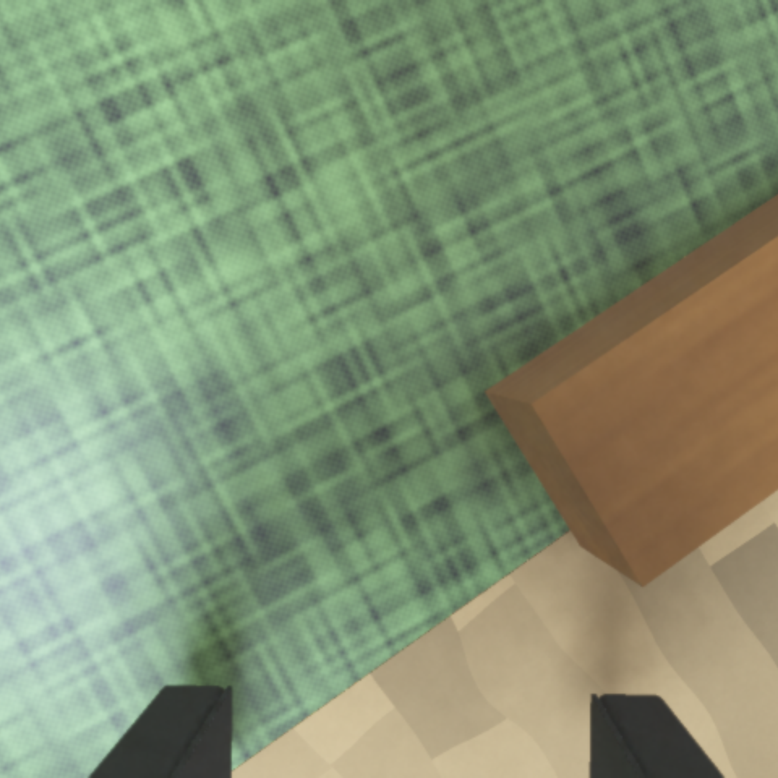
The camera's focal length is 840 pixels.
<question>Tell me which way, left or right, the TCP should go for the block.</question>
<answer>right</answer>
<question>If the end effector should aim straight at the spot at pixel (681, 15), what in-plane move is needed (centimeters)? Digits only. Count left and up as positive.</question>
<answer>[-5.8, 14.8]</answer>
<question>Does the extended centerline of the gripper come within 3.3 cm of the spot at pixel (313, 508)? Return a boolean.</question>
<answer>false</answer>
